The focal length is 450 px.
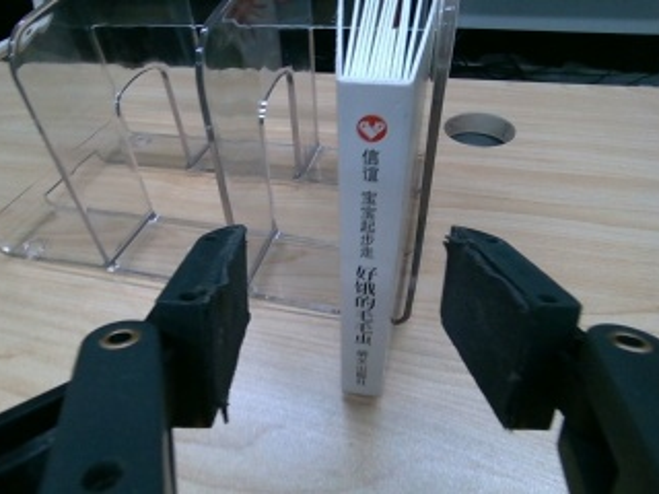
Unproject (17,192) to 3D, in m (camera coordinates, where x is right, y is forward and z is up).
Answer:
(-0.187, 0.258, 0.033)

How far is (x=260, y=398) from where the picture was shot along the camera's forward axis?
18.7 cm

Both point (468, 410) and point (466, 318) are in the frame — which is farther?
point (468, 410)

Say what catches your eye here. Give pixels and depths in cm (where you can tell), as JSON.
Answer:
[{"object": "clear acrylic rack", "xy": [122, 155]}, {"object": "book", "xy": [379, 235], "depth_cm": 12.2}]

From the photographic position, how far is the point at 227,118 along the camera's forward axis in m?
0.17

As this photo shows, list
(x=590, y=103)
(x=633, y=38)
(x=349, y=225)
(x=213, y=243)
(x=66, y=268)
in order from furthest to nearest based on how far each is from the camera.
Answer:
(x=633, y=38), (x=590, y=103), (x=66, y=268), (x=349, y=225), (x=213, y=243)

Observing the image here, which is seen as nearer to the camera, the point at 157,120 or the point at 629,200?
the point at 629,200

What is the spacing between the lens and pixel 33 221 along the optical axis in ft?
0.90

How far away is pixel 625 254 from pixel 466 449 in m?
0.14

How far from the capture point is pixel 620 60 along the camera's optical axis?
177.6cm

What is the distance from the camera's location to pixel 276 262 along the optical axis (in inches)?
9.32

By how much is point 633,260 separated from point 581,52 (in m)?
1.95

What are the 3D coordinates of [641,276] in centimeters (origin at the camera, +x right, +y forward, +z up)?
(15.2, 22.4, -1.5)

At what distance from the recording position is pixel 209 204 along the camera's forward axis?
11.13 inches

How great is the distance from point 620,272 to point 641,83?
191.1 centimetres

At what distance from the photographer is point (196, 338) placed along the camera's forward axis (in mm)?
72

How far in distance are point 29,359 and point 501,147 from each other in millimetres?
308

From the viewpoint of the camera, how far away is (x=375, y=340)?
0.15 meters
